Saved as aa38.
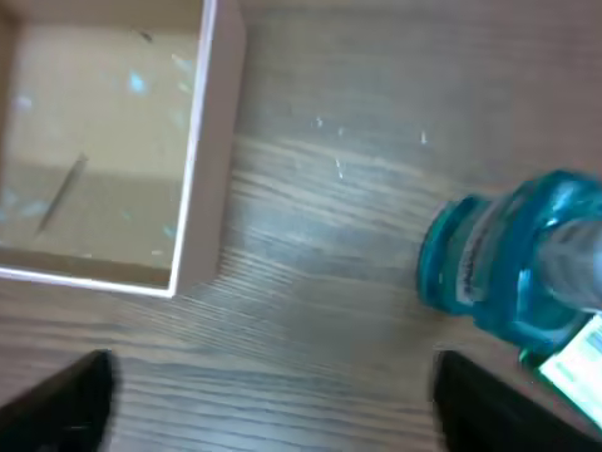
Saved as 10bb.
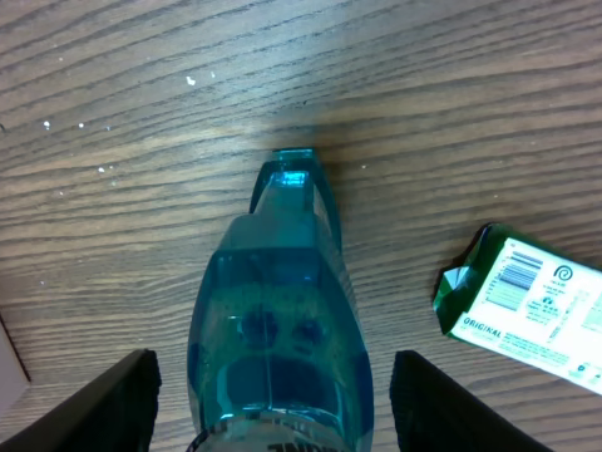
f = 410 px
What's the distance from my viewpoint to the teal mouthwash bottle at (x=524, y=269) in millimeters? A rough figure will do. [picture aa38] Close to 163 mm.
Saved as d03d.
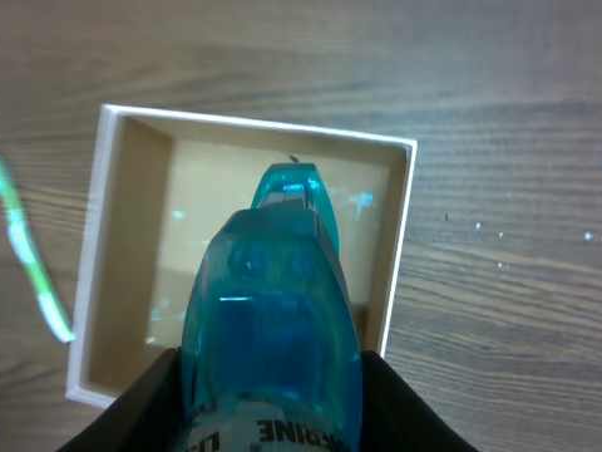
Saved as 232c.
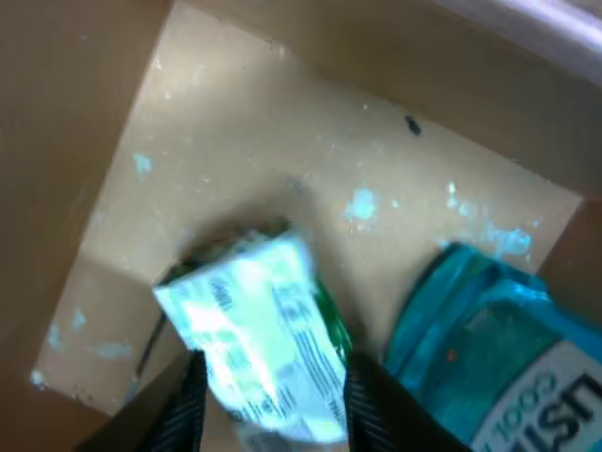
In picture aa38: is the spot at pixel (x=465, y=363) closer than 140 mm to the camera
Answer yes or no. Yes
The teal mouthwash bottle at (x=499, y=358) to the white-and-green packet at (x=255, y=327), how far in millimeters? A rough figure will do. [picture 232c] Estimated: 78 mm.
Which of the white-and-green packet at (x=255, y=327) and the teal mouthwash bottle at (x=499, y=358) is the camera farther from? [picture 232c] The white-and-green packet is the more distant one.
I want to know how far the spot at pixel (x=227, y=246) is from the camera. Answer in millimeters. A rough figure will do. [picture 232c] Maybe 154 mm.
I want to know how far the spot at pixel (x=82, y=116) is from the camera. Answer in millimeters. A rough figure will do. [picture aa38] Maybe 304 mm.
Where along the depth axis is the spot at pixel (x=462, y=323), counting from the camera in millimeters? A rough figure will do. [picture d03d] Roughly 324 mm.
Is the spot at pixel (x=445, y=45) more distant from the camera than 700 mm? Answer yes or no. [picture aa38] No
